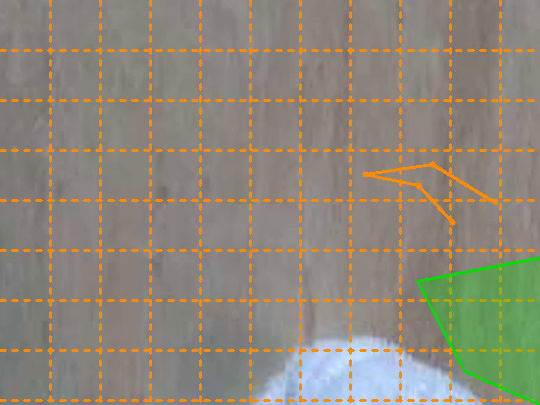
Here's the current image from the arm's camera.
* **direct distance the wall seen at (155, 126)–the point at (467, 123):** 10.9 cm
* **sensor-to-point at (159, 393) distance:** 19.8 cm
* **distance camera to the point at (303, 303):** 20.5 cm
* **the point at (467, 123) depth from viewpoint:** 21.1 cm
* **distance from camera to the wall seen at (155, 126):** 18.9 cm
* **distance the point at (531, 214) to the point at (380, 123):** 6.7 cm
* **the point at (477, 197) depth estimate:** 21.5 cm
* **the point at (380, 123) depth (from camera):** 20.4 cm
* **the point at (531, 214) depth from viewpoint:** 22.0 cm
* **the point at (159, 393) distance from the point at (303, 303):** 5.4 cm
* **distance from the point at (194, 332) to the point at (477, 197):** 10.8 cm
